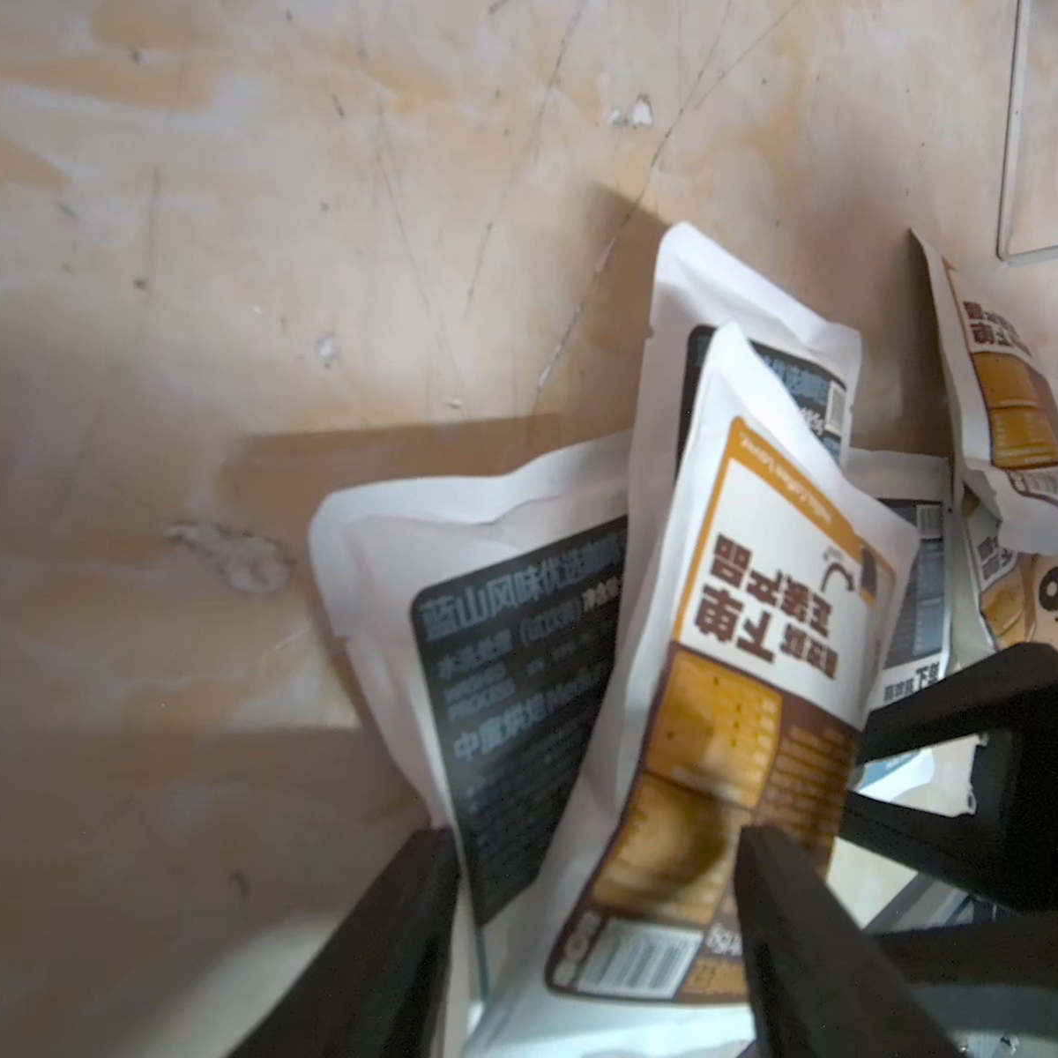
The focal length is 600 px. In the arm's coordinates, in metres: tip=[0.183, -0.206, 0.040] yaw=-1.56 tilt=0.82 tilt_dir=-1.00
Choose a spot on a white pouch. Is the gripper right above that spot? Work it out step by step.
White pouch: pixel (759, 626)
Spot straight below the gripper: (595, 859)
Offset right in the image ≈ 0.031 m
Offset up in the image ≈ 0.032 m
Image right, in the arm's axes = (cos(yaw), sin(yaw)) = (cos(-1.56), sin(-1.56)) = (0.011, -1.000)
Image up, in the arm's axes = (-sin(yaw), cos(yaw)) = (1.000, 0.011)
Move = offset right · image right + offset up · image up = 0.031 · (0.011, -1.000) + 0.032 · (1.000, 0.011) = (0.032, -0.031) m
Target = tip + move = (0.183, -0.206) + (0.032, -0.031) = (0.215, -0.237) m
Length of the move = √(0.032² + (-0.031)²) = 0.045 m
Lined up (within 0.02 m)? 0.045 ≥ 0.02, so no
